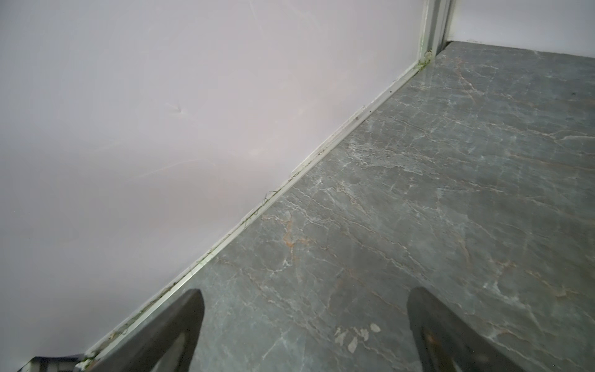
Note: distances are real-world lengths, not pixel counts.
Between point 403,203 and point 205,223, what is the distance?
237 mm

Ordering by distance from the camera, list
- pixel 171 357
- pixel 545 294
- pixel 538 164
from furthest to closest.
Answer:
pixel 538 164 > pixel 545 294 > pixel 171 357

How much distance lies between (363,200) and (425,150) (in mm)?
97

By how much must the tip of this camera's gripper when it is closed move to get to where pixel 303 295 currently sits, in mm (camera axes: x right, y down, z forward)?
(3, 48, 103)

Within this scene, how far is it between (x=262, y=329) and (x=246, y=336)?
0.016m

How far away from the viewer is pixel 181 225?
251 mm

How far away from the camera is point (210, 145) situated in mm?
236

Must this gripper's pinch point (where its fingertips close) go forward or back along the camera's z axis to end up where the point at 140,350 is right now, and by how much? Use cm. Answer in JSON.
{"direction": "back", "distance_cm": 3.1}

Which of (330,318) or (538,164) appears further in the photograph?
(538,164)

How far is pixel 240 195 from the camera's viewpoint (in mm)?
285

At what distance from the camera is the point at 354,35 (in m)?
0.294

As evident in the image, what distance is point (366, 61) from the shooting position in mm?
328

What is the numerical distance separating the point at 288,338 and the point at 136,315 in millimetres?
195

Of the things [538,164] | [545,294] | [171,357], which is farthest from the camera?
[538,164]

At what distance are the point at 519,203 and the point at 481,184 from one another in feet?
0.102

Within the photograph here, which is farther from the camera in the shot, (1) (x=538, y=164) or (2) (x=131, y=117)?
(1) (x=538, y=164)

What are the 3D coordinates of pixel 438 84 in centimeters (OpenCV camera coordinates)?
(20.3, -13.8, 30.9)

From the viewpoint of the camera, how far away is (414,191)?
0.225m

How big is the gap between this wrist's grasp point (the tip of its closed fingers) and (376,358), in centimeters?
11.3

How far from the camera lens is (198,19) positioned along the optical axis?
7.11 inches

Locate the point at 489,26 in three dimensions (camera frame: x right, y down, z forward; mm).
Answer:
(298, -232, 329)

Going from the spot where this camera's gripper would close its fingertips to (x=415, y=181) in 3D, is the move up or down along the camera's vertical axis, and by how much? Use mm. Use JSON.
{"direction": "up", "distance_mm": 53}

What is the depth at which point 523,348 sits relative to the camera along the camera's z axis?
5.50 inches

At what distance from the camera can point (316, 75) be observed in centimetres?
28.6

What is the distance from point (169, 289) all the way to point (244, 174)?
0.519 ft

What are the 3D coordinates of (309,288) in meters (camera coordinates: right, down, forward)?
(0.007, 0.094, 0.200)

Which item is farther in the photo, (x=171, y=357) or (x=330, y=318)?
(x=330, y=318)
